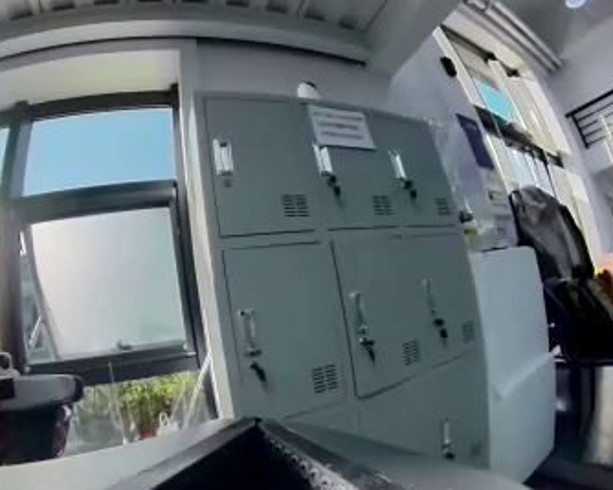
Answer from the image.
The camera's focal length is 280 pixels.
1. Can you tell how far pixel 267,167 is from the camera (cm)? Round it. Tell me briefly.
The range from the camera to pixel 267,167 is 74 centimetres.
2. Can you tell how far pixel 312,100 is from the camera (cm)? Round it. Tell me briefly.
The range from the camera to pixel 312,100 is 88 centimetres.
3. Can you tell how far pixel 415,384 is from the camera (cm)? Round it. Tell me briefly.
The range from the camera to pixel 415,384 is 76 centimetres.
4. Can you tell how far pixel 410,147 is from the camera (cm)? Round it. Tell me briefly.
The range from the camera to pixel 410,147 is 102 centimetres.
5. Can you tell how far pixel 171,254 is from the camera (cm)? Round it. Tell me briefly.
The range from the camera to pixel 171,254 is 131 centimetres.
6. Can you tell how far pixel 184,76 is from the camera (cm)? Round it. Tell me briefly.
The range from the camera to pixel 184,76 is 121 centimetres.
